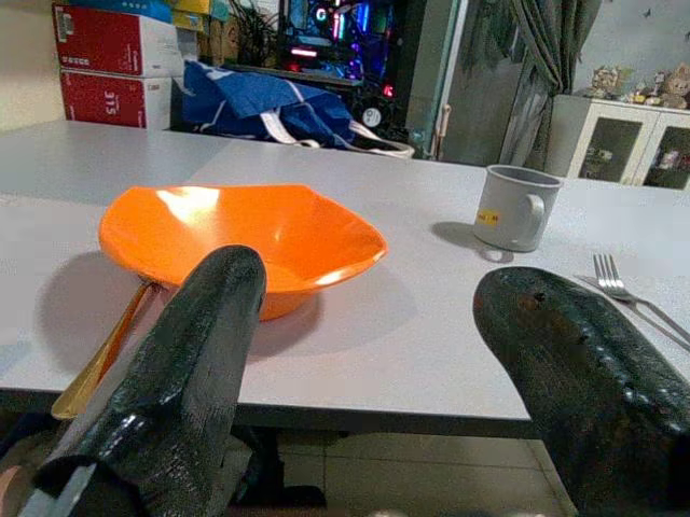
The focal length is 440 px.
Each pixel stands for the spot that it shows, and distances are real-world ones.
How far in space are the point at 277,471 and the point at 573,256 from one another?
27.14 inches

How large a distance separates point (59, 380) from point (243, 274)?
0.202 m

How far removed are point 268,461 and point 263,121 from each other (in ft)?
2.302

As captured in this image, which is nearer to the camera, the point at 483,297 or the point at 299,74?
the point at 483,297

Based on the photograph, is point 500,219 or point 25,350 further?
point 500,219

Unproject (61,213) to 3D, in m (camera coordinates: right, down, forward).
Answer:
(-0.276, -0.040, 0.425)

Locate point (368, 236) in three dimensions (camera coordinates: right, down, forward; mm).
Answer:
(16, -13, 324)

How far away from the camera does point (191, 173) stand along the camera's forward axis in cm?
61.3

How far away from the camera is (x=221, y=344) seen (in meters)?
0.073

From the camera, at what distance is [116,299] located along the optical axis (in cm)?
30.3

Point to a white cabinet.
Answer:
(609, 141)

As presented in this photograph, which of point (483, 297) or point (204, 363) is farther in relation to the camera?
point (483, 297)

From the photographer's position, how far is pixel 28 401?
0.225 metres

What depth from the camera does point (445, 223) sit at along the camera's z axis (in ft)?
1.775

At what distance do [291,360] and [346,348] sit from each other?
0.126 feet

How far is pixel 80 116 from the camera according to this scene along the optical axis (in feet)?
2.803

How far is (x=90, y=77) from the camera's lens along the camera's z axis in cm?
82.9

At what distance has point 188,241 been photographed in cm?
34.3
